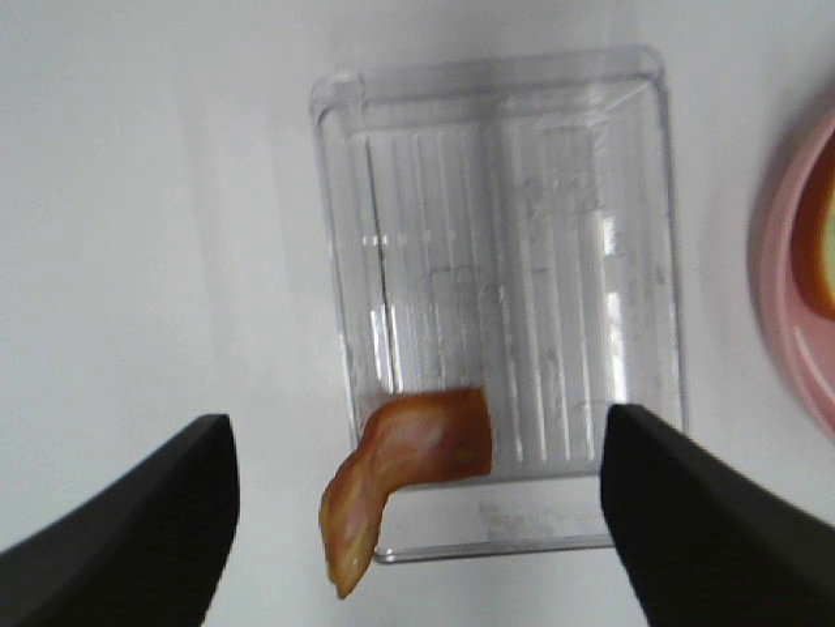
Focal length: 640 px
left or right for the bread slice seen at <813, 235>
right
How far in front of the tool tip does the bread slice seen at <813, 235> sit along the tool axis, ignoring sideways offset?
16.0 centimetres
